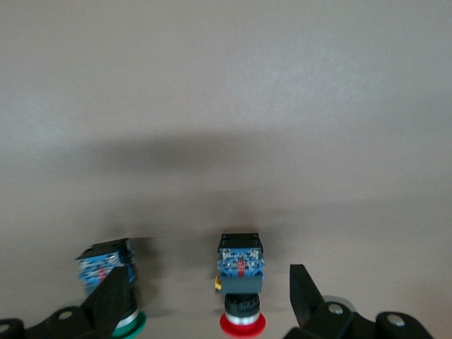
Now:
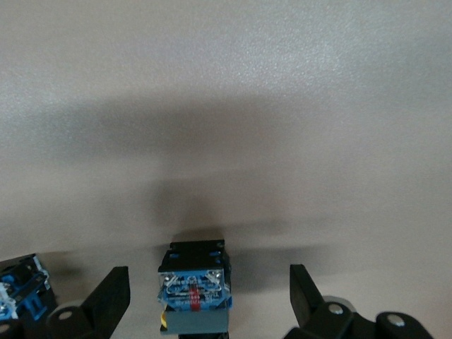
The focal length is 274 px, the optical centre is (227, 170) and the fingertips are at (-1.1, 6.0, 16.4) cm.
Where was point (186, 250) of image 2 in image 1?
[234, 237]
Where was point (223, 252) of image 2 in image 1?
[259, 239]
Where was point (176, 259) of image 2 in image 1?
[229, 242]
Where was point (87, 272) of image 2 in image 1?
[162, 253]
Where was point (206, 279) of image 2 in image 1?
[250, 254]
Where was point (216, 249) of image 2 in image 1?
[254, 238]
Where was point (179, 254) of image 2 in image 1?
[229, 240]
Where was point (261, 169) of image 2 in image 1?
[287, 177]
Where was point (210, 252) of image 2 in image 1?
[251, 239]
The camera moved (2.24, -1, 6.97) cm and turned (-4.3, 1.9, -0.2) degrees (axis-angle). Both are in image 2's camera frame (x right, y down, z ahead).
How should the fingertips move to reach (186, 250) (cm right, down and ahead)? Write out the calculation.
In image 1: (234, 237)
Lens distortion: small
Corrected for the turn = (234, 237) rotated by (4.3, -1.9, 0.2) degrees = (225, 216)
Parallax in x = 225 − 186 = 39 px
Pixels from centre = 225 − 227 = -2 px
Depth = (focal length × move right − pixels from centre × move ahead) / parallax = (274 × 2.24 − (-2) × 6.97) / 39 = (613.76 − (-13.94)) / 39 = 627.7 / 39 = 16.1 cm
Right of the camera = (x − centre x) × depth / focal length = (186 − 227) × 16.1 / 274 = -2.4 cm
Down from the camera = (y − centre y) × depth / focal length = (250 − 170) × 16.1 / 274 = 4.7 cm
From the fingertips = (right, down, depth) − fingertips = (-2.4, 4.7, 16.1) − (-1.1, 6.0, 16.4) = (-1.3, -1.3, -0.3) cm
Would the fingertips close on that exact spot? maybe
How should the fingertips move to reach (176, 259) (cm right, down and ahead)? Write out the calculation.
In image 1: (229, 242)
Lens distortion: small
Corrected for the turn = (229, 242) rotated by (4.3, -1.9, 0.2) degrees = (220, 220)
Parallax in x = 220 − 176 = 44 px
Pixels from centre = 220 − 227 = -7 px
Depth = (focal length × move right − pixels from centre × move ahead) / parallax = (274 × 2.24 − (-7) × 6.97) / 44 = (613.76 − (-48.79)) / 44 = 662.55 / 44 = 15.1 cm
Right of the camera = (x − centre x) × depth / focal length = (176 − 227) × 15.1 / 274 = -2.8 cm
Down from the camera = (y − centre y) × depth / focal length = (259 − 170) × 15.1 / 274 = 4.9 cm
From the fingertips = (right, down, depth) − fingertips = (-2.8, 4.9, 15.1) − (-1.1, 6.0, 16.4) = (-1.7, -1.1, -1.3) cm
Would the fingertips close on that exact spot? maybe
